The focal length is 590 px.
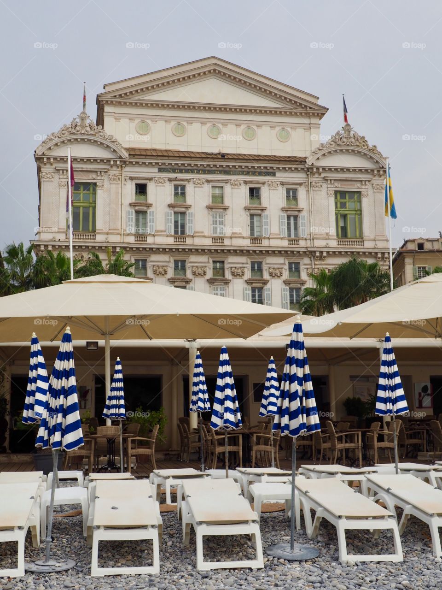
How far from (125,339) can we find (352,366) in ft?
31.9

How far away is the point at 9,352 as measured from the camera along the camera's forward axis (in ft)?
48.8

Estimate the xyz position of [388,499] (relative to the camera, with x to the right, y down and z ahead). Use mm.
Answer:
(1836, 2240, 6527)

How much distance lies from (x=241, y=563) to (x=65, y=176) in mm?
36922

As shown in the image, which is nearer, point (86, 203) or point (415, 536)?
point (415, 536)

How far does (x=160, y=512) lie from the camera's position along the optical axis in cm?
752

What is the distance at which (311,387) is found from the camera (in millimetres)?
5988

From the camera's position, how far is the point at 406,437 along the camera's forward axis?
13578 millimetres

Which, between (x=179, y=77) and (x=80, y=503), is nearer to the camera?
(x=80, y=503)

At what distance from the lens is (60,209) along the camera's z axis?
38.8 m

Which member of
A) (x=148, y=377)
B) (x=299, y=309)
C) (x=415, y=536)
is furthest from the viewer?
(x=299, y=309)

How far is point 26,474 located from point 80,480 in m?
0.85

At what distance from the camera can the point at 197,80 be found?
1736 inches

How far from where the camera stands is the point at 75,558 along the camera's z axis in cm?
582

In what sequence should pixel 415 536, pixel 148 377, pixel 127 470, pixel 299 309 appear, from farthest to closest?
pixel 299 309 → pixel 148 377 → pixel 127 470 → pixel 415 536

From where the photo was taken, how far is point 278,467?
474 inches

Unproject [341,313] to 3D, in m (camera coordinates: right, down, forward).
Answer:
(2.22, 0.34, 10.95)

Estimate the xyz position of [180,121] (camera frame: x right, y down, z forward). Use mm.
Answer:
(-2933, -12585, 43312)

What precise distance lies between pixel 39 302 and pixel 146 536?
476cm

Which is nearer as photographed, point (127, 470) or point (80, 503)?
point (80, 503)

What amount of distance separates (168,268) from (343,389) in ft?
71.4

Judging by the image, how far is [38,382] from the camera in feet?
27.4

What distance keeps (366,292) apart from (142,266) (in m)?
15.5
